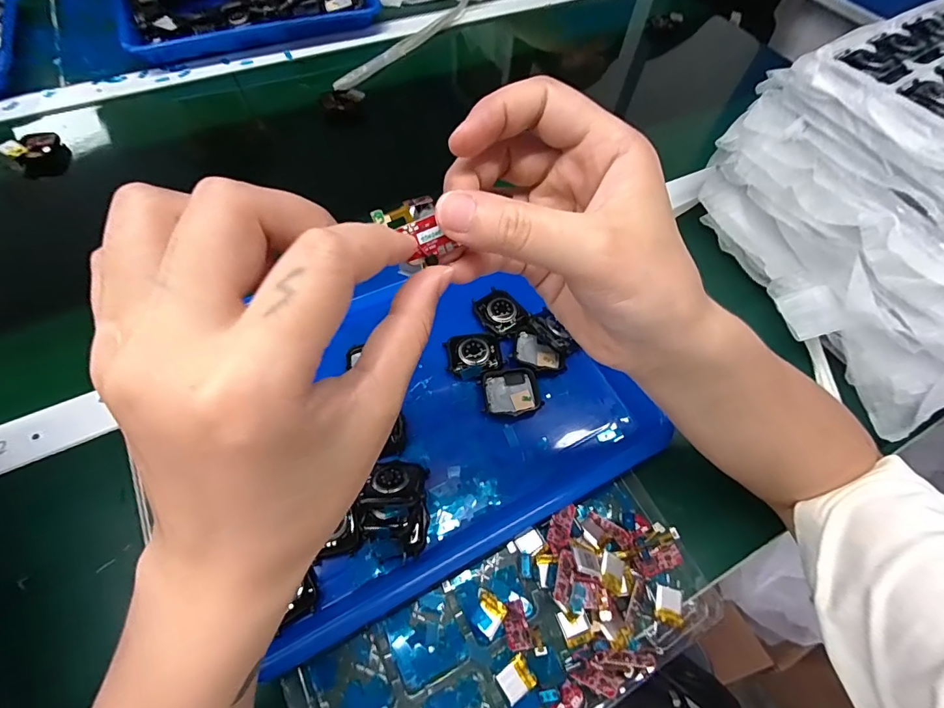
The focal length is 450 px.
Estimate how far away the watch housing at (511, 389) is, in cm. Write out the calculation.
Endpoints: (482, 392), (539, 392)
Real span ≈ 4.4 cm
Span in the image = 539 − 482 = 57 px
Distance from the camera = focal length × real span ÷ span in the image = 450 × 4.4 ÷ 57 = 34.7 cm
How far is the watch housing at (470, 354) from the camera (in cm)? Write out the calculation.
Endpoints: (446, 355), (502, 356)
Real span ≈ 4.4 cm
Span in the image = √((502 − 446)² + (356 − 355)²) = 56 px
Distance from the camera = focal length × real span ÷ span in the image = 450 × 4.4 ÷ 56 = 35.4 cm
